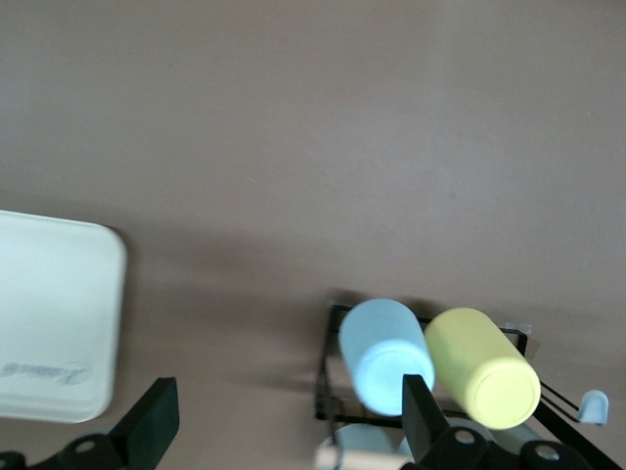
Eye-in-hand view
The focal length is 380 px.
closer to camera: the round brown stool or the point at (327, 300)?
I don't see the round brown stool anywhere in the frame.
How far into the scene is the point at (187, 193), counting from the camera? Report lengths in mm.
About 405 mm
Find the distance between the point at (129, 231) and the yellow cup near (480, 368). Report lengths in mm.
About 361 mm
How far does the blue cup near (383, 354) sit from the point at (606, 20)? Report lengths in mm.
About 433 mm
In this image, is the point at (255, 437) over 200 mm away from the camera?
Yes
